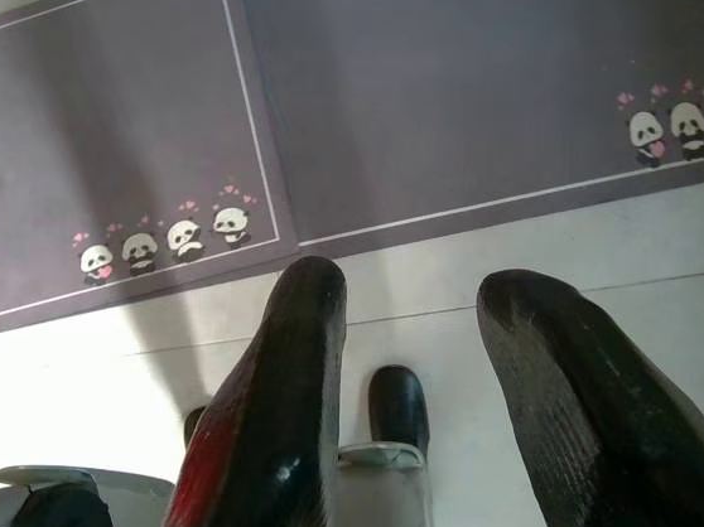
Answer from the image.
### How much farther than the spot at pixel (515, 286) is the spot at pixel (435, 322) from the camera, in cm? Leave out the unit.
54.2

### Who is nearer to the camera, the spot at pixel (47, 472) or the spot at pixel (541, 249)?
spot at pixel (47, 472)

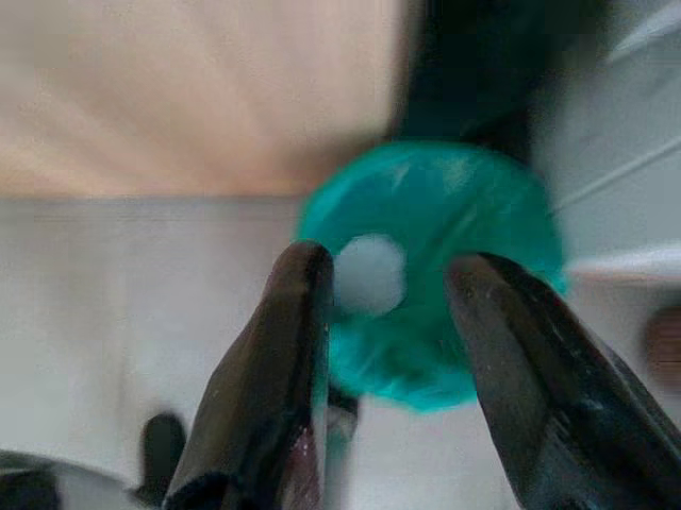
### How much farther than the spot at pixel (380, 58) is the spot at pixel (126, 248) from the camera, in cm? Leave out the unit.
37.5

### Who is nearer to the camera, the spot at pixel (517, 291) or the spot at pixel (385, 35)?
spot at pixel (517, 291)

